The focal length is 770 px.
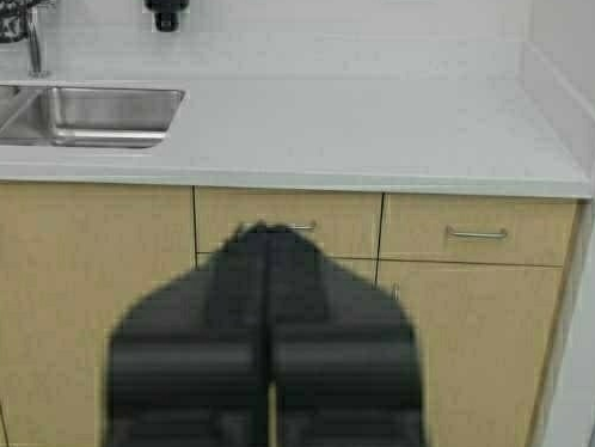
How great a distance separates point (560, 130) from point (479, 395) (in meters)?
0.531

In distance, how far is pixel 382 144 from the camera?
55.02 inches

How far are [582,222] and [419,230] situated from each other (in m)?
0.276

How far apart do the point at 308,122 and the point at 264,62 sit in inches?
13.08

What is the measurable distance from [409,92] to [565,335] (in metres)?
0.609

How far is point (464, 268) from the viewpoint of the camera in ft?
4.496

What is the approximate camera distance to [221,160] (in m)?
1.323

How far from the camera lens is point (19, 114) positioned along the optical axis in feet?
5.133

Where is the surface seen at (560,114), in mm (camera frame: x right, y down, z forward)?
(499, -207, 1446)

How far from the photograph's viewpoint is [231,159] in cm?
132.3

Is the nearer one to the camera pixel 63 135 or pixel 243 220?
pixel 243 220

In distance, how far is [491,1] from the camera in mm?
1682

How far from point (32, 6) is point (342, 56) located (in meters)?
0.684

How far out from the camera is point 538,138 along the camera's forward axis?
1.435 metres

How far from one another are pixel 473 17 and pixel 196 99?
64.5cm

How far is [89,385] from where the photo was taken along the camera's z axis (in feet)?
5.073

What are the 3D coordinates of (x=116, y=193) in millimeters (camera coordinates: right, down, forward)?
(-313, -53, 1329)

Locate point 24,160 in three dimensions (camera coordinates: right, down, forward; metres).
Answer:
(-0.467, -0.107, 1.308)

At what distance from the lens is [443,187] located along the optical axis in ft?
4.198

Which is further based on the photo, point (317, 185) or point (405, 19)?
point (405, 19)

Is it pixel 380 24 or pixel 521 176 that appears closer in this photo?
pixel 521 176
